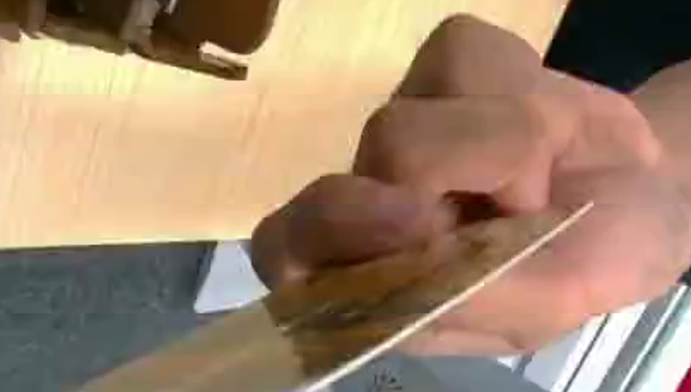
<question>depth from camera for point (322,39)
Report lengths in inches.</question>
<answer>I'd say 17.2 in.</answer>
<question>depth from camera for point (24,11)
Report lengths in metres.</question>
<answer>0.186 m, roughly.</answer>
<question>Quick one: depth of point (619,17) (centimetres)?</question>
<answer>63.8 cm.</answer>
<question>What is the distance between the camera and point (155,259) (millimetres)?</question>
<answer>Roughly 1455 mm.</answer>
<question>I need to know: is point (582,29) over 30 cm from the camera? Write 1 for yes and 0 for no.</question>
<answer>1</answer>
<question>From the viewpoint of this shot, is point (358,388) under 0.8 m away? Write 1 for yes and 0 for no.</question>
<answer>0</answer>
